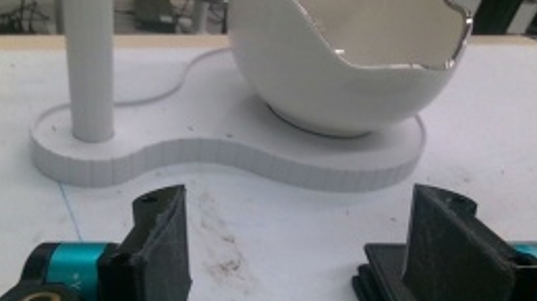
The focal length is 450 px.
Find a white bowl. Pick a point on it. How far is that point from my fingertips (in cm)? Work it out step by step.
Where the fingertips would meet: at (297, 245), depth ≈ 11.4 cm
White bowl: at (349, 34), depth ≈ 30.6 cm
Ahead = object depth − fingertip depth = 30.6 − 11.4 = 19.2 cm
Right of the fingertips ≈ 5.2 cm
Down from the fingertips ≈ -13.1 cm
Total distance = √(ahead² + right² + down²) = √(19.2² + 5.2² + (-13.1)²) = 23.8 cm
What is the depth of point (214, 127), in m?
0.253
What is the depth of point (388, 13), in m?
0.292
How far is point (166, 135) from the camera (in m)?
0.238
